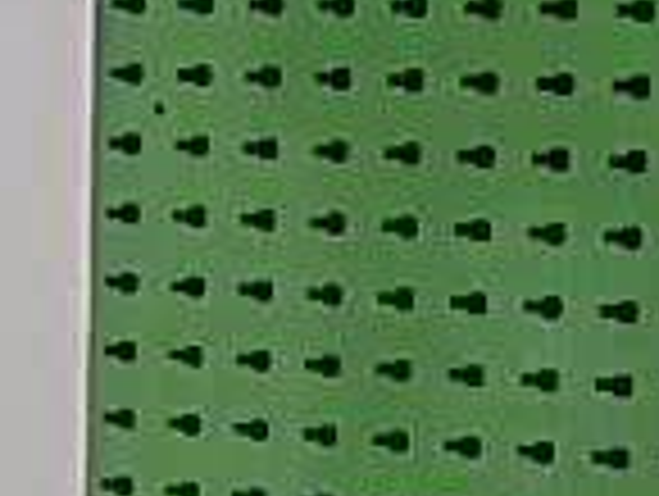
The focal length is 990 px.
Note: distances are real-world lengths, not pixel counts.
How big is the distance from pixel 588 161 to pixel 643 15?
0.339 feet

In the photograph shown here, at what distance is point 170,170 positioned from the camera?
2.299ft

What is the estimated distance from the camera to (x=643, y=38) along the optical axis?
0.64 meters

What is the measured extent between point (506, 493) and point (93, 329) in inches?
12.43

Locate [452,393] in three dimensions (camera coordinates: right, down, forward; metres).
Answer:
(0.084, 0.100, 0.677)

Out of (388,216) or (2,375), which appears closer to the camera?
(2,375)

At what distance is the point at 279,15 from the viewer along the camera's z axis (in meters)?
0.68

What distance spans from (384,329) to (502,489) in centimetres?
13.6

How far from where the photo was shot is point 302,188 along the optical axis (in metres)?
0.69

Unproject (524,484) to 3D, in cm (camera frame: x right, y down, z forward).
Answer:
(13.4, 16.2, 67.2)

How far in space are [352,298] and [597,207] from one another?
17.7 centimetres

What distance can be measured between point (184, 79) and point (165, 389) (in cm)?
22.1

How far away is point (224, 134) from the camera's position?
69.2 centimetres

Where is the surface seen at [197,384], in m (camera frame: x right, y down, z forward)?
(-0.094, 0.097, 0.707)

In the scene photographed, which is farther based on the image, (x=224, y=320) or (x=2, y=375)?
(x=224, y=320)

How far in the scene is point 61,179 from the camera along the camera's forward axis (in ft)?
2.19

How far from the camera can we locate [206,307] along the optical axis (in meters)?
0.70

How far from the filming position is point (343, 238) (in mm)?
683

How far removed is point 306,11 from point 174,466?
0.34 m

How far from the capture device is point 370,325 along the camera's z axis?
26.90 inches

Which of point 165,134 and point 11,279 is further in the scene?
point 165,134
